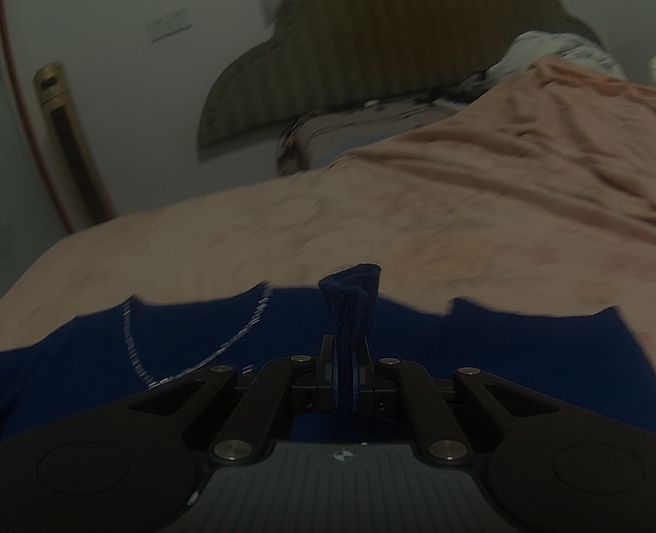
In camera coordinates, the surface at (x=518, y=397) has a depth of 74 mm.
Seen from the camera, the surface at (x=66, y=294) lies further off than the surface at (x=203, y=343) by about 159 mm.
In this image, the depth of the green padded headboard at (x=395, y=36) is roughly 1192 mm.
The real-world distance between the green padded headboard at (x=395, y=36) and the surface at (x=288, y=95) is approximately 479 mm.
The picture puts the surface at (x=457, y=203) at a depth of 412 mm.
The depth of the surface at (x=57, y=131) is 948 mm.
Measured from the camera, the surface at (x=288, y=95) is 1259 mm away.
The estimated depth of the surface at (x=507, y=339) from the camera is 235 mm.
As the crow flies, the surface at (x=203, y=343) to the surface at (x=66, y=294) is 343 mm.
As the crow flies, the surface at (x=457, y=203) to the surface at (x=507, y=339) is 220 mm.
